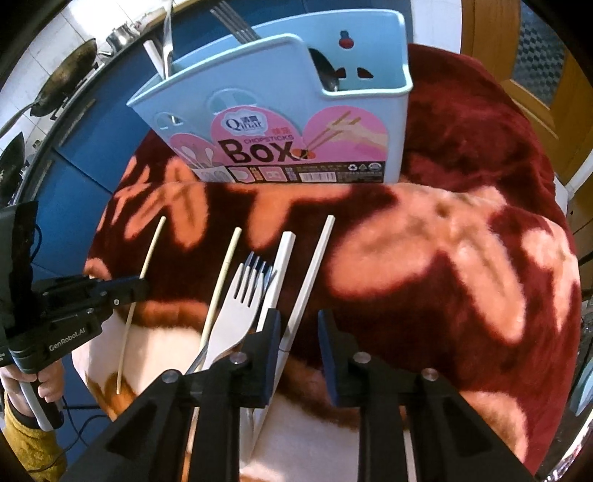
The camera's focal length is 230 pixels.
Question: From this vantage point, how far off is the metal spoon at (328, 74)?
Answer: That's 11.5 cm.

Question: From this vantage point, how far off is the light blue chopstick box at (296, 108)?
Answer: That's 10.0 cm.

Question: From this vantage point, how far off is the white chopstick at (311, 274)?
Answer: That's 13.2 cm.

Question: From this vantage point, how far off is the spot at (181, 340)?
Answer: That's 14.7 cm.

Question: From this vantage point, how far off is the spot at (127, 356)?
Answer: That's 15.8 cm.

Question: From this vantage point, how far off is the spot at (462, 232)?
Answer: That's 11.5 cm.

